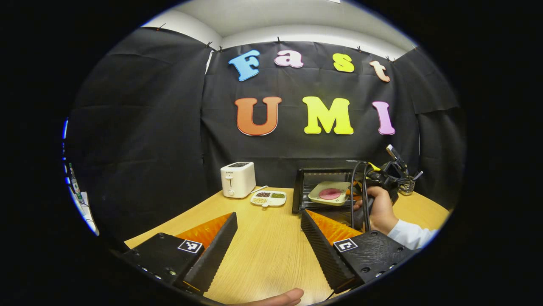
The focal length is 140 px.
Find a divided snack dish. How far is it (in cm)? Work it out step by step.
Location: (268, 198)
Edge pixels: (251, 199), (286, 199)
Size in pixels = 286 − 251 = 35 px
True size ≈ 14.9 cm
Distance = focal length × true size / size in pixels = 140 × 14.9 / 35 = 59.6 cm
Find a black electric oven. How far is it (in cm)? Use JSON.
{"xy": [299, 192], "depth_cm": 42.3}
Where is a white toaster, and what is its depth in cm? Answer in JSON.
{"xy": [238, 179], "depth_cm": 56.6}
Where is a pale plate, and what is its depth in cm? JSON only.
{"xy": [317, 194], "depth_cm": 44.2}
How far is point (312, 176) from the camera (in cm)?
42.9
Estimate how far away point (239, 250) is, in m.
0.247
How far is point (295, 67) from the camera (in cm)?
75.8
